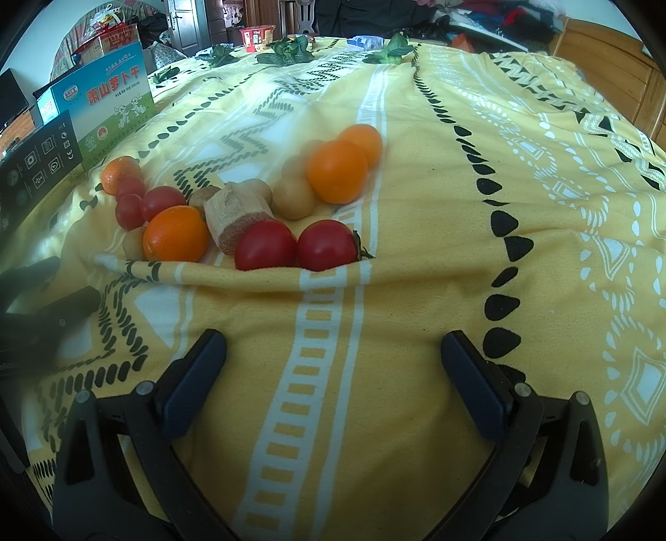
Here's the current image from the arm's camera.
From where the picture was taken, point column 495, row 319 is about 4 inches away.
From where the picture was taken, point column 220, row 159 is about 7 inches away.
From where the picture was taken, point column 185, row 446 is about 3 inches away.
From where the picture was taken, point column 286, row 209 is about 5 inches away.
